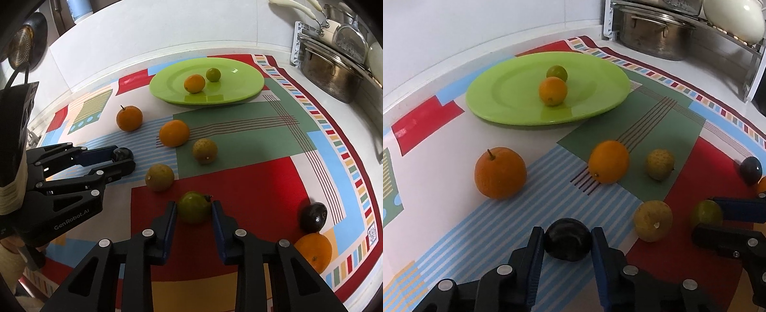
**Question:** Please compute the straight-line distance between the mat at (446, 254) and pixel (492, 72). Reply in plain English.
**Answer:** Looks like 26.3 centimetres.

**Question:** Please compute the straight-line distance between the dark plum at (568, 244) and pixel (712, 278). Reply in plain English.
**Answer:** Looks like 11.4 centimetres.

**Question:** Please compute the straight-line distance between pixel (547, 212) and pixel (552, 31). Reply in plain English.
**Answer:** Looks like 38.5 centimetres.

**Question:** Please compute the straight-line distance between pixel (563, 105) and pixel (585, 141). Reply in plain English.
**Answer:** Looks like 5.7 centimetres.

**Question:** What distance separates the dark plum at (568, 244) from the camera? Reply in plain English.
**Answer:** About 10.3 centimetres.

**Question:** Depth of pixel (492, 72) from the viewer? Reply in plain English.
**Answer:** 27.6 centimetres from the camera.

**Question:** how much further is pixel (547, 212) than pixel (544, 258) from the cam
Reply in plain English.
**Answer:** It's 2.4 centimetres deeper.

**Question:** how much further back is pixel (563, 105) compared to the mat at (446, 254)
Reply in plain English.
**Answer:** 11.0 centimetres more distance.

